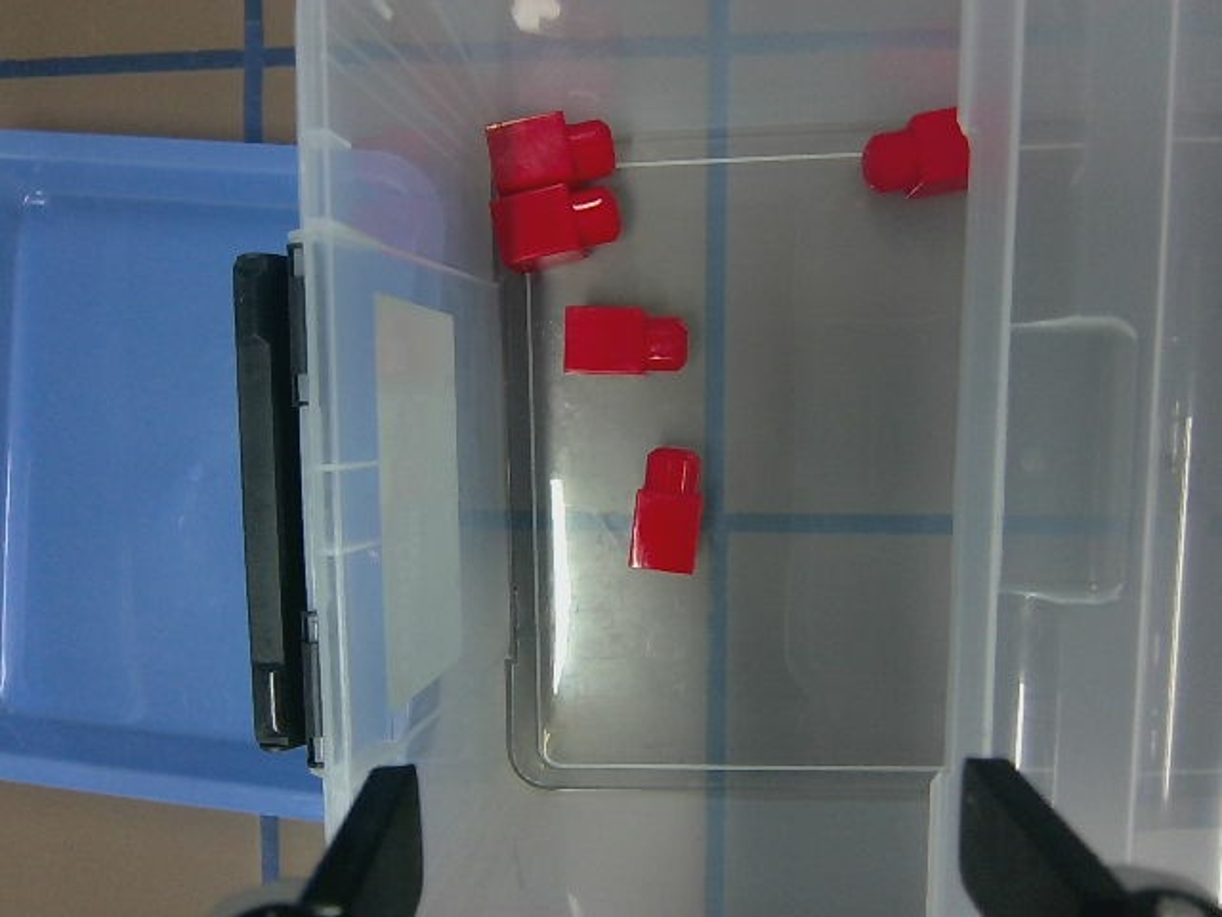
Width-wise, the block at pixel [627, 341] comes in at 32 millimetres.
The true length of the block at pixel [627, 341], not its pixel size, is 57 millimetres.
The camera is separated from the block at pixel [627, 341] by 410 millimetres.
